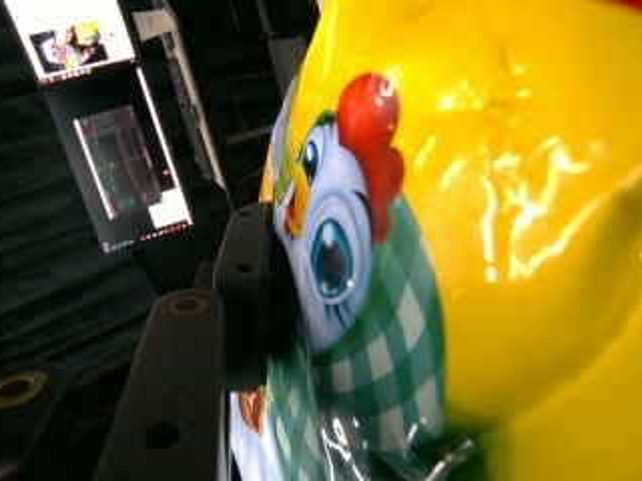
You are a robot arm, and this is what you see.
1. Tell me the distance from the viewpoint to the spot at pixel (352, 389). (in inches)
2.9 in.
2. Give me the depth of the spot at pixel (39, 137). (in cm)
204.1 cm.
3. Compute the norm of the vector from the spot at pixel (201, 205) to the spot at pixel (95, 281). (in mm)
887 mm.
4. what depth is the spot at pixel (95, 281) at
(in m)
2.265 m.
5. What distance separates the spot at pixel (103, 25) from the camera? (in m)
1.553 m.
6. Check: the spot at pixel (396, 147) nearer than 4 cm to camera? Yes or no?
No.
